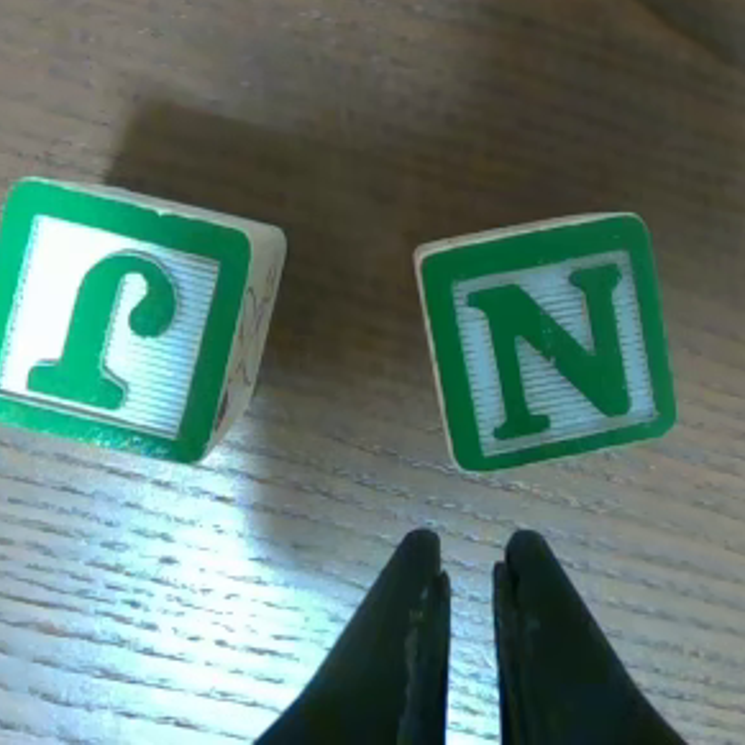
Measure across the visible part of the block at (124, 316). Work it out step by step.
Real span ≈ 3.0 cm
Edges: (96, 441), (151, 199)
Span in the image = √((151 - 96)² + (441 - 199)²) = 248 px
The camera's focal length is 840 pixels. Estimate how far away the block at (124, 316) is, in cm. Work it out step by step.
Depth = focal length · real span / span in the image = 840 · 3.0 / 248 = 10.2 cm
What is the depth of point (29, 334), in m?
0.10
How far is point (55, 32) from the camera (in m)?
0.13
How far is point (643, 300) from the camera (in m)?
0.10
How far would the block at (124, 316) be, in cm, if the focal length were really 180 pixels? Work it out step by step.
Depth = focal length · real span / span in the image = 180 · 3.0 / 248 = 2.2 cm
